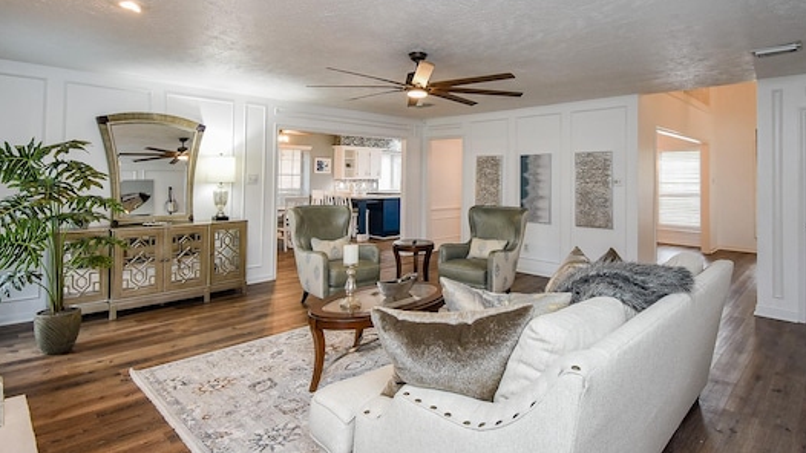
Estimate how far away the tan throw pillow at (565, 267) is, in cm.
230.8
